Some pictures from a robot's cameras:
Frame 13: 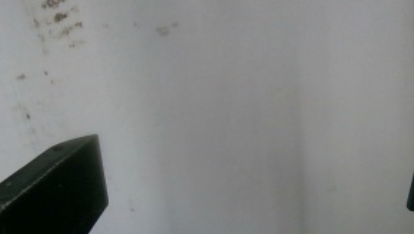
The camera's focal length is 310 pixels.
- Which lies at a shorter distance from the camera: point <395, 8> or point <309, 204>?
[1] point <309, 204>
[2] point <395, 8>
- 2
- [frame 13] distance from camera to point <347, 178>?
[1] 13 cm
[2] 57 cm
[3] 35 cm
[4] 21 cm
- 4
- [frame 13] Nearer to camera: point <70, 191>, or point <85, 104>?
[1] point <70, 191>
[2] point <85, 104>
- 1
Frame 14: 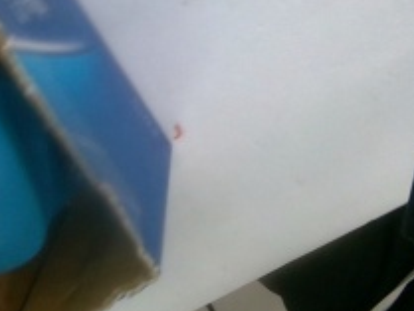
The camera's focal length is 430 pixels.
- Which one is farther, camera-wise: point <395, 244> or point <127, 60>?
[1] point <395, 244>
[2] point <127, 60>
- 1
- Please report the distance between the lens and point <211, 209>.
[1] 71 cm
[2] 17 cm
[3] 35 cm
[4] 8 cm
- 3
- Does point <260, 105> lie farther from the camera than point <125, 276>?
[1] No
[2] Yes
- 2
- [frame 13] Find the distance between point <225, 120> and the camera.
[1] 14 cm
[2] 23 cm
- 2
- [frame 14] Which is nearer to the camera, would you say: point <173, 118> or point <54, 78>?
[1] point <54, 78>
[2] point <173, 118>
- 1
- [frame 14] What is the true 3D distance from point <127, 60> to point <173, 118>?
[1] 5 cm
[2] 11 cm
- 1
